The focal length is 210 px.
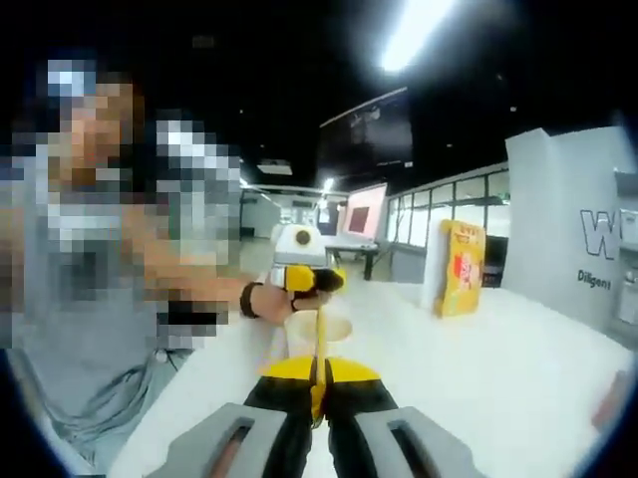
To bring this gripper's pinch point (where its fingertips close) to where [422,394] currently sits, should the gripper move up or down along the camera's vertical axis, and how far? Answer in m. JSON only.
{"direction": "down", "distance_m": 0.106}

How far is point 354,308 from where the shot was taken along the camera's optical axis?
481mm

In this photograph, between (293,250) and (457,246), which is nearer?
(293,250)

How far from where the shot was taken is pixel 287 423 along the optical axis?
0.052 metres

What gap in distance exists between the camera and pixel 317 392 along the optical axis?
84mm

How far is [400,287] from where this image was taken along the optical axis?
69.7 cm

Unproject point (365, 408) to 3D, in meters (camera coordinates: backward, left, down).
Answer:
(-0.060, -0.015, 0.055)

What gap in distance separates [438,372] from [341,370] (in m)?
0.228

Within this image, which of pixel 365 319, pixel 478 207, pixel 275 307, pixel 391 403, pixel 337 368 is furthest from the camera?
pixel 478 207

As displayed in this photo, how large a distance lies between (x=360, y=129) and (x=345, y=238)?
1.622ft

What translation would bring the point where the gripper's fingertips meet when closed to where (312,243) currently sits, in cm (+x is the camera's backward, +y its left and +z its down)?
(-17.4, 2.7, -7.5)

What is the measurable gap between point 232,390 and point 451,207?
458.7 centimetres

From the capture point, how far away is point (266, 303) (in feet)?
1.089

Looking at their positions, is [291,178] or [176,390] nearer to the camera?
[176,390]

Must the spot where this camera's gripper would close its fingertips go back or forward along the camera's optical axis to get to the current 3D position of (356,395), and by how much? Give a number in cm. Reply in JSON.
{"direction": "back", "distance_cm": 5.8}

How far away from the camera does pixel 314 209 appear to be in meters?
4.773

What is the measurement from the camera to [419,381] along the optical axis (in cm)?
21.2

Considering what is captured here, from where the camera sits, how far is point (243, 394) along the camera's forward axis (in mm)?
172

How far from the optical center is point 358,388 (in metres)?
0.075

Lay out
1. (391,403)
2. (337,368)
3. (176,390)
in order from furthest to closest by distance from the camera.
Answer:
(176,390)
(337,368)
(391,403)

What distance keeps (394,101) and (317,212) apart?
13.799 feet

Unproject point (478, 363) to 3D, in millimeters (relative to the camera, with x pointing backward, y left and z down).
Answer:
(-229, -245, 169)

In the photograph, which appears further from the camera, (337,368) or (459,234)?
(459,234)

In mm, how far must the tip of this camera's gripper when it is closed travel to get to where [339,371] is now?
38

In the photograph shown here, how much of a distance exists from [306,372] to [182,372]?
200 mm

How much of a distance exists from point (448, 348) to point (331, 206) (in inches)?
183.17

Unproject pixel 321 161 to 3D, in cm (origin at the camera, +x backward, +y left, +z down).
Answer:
(-99.6, 0.9, -48.9)
